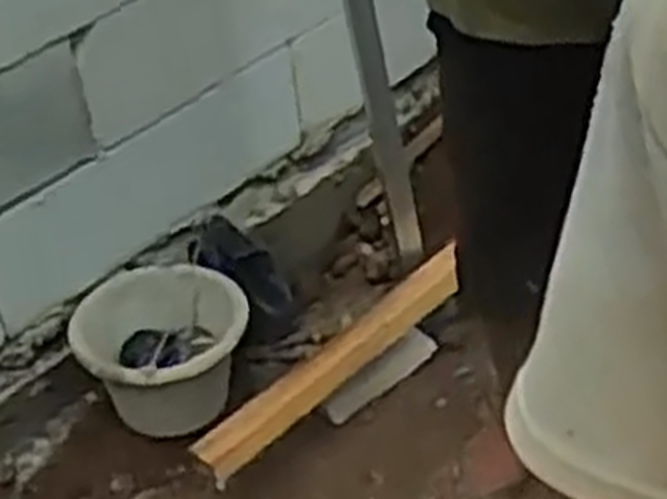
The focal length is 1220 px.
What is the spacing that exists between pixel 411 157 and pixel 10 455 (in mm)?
804

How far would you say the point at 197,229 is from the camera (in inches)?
77.35

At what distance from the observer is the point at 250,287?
192.5cm

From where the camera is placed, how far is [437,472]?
5.727 ft

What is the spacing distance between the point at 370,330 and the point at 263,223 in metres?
0.354

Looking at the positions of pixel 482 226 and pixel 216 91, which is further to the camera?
pixel 216 91

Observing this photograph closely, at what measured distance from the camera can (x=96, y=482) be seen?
1776mm

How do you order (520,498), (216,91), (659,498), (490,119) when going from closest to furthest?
(659,498)
(490,119)
(520,498)
(216,91)

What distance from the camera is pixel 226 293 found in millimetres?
1898

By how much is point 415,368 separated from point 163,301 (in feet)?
1.286

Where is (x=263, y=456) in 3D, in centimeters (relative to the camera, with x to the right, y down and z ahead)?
(-9.7, 28.5, 168.9)

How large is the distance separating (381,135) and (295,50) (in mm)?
211

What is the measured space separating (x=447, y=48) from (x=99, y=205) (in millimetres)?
846

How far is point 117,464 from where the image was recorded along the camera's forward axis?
1786mm

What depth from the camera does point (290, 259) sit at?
2054 millimetres

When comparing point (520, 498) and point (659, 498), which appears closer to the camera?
point (659, 498)

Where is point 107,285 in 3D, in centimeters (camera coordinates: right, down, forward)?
(-33.9, 5.4, 184.5)

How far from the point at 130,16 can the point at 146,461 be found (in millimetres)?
638

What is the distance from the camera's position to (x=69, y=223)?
1.797 m

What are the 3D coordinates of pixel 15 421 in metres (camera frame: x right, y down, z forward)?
(-0.469, 0.253, 1.814)

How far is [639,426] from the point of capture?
0.379 meters

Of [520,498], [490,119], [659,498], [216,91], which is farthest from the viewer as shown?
[216,91]

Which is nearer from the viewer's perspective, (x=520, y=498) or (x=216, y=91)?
(x=520, y=498)
